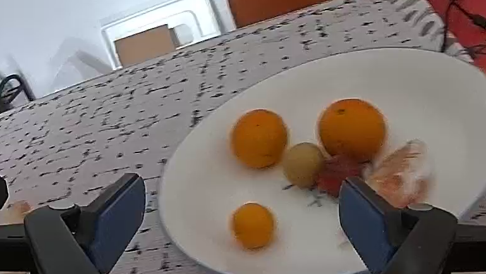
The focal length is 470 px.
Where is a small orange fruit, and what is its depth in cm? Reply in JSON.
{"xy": [253, 224], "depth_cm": 24.2}
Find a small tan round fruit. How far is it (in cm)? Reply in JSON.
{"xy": [303, 163], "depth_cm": 27.5}
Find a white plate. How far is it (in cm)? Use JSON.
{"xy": [448, 84], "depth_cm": 27.7}
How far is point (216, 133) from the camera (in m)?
0.332
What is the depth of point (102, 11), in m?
1.886
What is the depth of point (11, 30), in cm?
193.7
